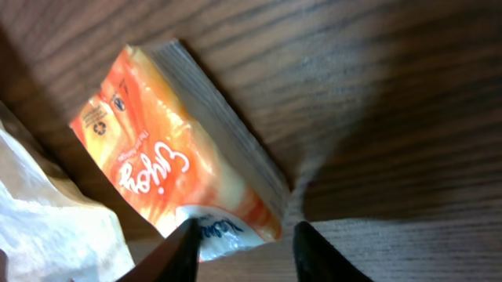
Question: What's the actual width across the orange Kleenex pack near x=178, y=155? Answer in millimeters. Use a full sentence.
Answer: Side to side, the width of the orange Kleenex pack near x=178, y=155 is about 55 millimeters.

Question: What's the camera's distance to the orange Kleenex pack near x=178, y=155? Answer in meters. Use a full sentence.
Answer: From where the picture was taken, the orange Kleenex pack near x=178, y=155 is about 0.081 meters away.

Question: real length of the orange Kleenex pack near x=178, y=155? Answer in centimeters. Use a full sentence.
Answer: Along its longest axis, the orange Kleenex pack near x=178, y=155 measures 7.7 centimeters.

